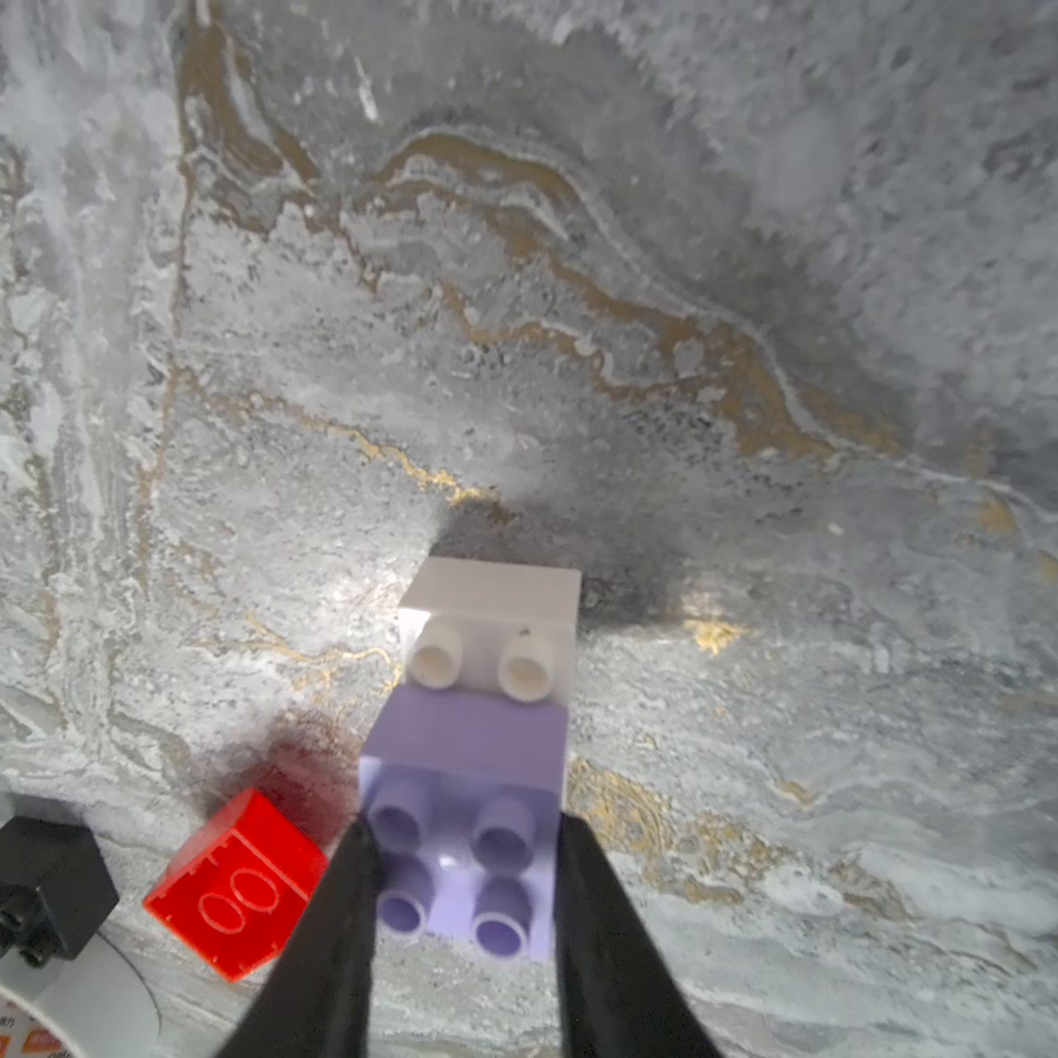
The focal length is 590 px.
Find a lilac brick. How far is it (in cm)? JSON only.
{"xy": [459, 769], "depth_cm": 8.7}
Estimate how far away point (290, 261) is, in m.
0.099
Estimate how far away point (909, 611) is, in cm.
9.9
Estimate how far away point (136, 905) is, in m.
0.187
